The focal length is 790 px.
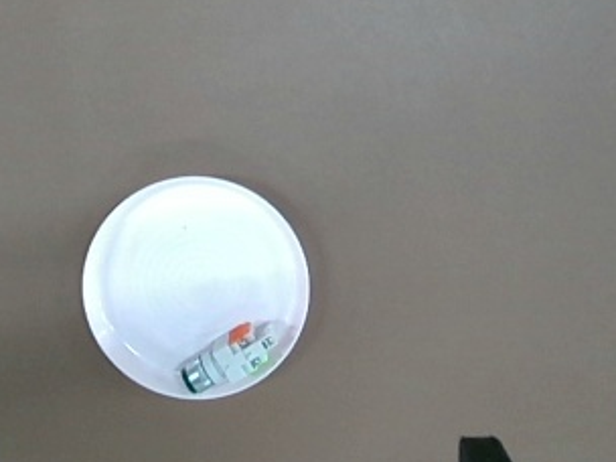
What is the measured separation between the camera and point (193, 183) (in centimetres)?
62.7

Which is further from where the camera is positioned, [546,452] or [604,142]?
[546,452]

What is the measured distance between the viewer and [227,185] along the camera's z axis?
24.69 inches

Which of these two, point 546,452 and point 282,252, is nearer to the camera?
point 282,252

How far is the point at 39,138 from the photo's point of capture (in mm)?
629

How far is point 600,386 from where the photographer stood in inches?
26.80

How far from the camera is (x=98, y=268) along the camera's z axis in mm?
639

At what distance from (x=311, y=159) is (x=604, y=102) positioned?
0.800ft

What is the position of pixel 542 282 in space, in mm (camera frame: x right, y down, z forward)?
(194, 42, 664)

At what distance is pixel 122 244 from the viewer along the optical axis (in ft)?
2.10

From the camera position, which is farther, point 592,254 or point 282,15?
point 592,254

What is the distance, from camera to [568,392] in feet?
2.23

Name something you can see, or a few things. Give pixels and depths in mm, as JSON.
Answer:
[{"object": "pink plate", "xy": [175, 256], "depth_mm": 645}]

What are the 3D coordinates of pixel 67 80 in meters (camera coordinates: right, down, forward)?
(-0.195, -0.123, 0.622)

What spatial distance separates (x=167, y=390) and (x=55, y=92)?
260 millimetres

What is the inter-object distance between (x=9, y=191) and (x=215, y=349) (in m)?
0.21

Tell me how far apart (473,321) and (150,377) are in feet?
0.89

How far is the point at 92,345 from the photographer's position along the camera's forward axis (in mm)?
659
